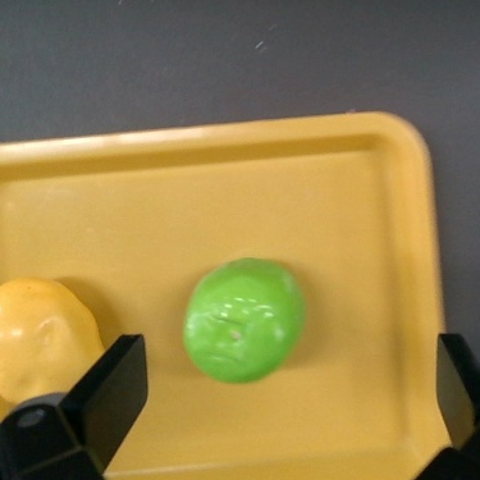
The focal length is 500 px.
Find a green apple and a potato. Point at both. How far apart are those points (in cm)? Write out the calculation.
Green apple: at (246, 320), depth ≈ 28.1 cm
Potato: at (36, 336), depth ≈ 29.5 cm
Difference in the image plane ≈ 12.9 cm
Depth difference = 29.5 - 28.1 = 1.4 cm
Straight-line distance = √(difference in the image plane² + depth difference²) = √(12.9² + 1.4²) = 13.0 cm
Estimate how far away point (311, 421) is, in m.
0.353
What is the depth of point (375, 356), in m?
0.354
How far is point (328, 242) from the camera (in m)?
0.353
